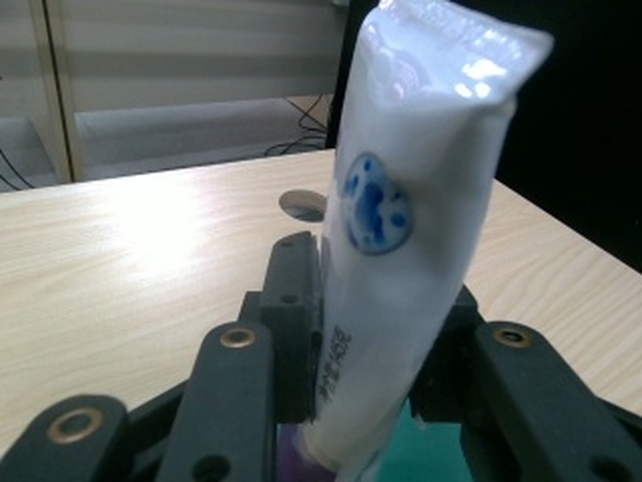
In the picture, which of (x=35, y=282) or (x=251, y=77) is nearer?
(x=35, y=282)

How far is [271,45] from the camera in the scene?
5.104ft

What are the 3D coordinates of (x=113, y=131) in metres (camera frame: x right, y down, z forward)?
(-0.806, -0.424, 1.661)

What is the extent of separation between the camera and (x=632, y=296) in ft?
1.251

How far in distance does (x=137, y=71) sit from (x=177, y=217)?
121.2 centimetres

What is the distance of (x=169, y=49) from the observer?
134.7 centimetres

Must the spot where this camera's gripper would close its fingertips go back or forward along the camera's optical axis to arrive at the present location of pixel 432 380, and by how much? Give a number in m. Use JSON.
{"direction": "back", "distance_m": 0.031}

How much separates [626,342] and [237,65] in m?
1.478

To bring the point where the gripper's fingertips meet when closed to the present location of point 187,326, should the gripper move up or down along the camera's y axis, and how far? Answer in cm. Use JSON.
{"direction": "down", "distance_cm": 4.3}

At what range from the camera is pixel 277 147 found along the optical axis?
195.7cm

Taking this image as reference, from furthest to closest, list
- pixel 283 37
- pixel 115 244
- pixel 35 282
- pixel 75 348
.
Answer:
1. pixel 283 37
2. pixel 115 244
3. pixel 35 282
4. pixel 75 348

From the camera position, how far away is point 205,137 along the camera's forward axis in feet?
5.933

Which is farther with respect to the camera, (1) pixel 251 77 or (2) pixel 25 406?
(1) pixel 251 77

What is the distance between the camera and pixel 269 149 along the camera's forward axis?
75.55 inches

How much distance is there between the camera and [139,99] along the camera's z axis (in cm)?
139.6

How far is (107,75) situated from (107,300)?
1268 millimetres

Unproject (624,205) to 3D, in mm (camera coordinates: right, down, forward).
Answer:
(684, -79, 994)

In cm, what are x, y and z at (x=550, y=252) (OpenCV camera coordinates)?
(21.4, 1.0, 41.0)

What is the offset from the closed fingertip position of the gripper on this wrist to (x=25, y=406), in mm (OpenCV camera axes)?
(-146, 71, 86)

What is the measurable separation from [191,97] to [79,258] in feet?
4.447

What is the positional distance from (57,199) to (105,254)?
7.5 cm

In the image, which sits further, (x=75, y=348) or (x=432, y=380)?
(x=75, y=348)

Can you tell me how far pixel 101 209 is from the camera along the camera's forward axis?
1.060 ft

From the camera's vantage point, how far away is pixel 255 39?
4.926ft

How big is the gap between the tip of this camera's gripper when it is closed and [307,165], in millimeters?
345

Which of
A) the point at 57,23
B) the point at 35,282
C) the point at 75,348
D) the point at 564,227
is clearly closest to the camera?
the point at 75,348

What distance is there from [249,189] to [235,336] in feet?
1.065
